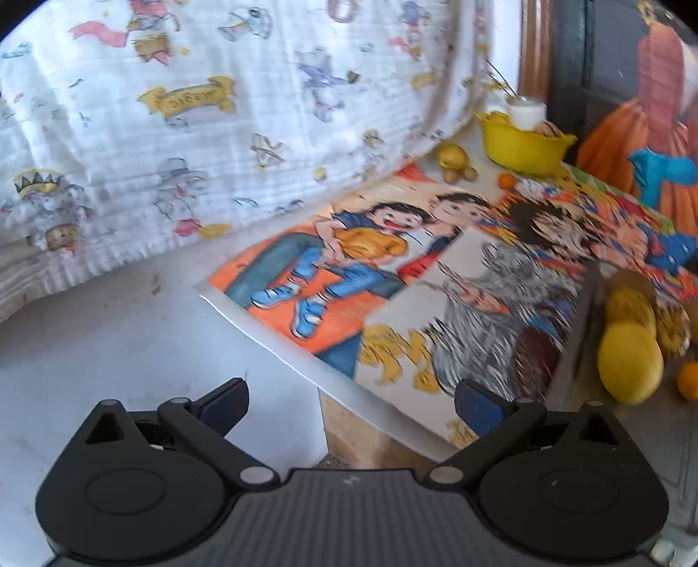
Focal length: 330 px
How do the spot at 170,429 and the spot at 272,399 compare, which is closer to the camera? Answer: the spot at 170,429
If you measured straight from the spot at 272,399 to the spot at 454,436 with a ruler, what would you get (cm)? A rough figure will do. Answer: 35 centimetres
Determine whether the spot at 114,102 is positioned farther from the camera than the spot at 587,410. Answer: yes
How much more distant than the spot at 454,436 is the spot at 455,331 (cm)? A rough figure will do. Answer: 7 centimetres
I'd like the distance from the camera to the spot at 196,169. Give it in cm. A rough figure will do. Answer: 20 centimetres
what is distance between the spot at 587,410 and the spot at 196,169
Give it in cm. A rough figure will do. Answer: 26 centimetres
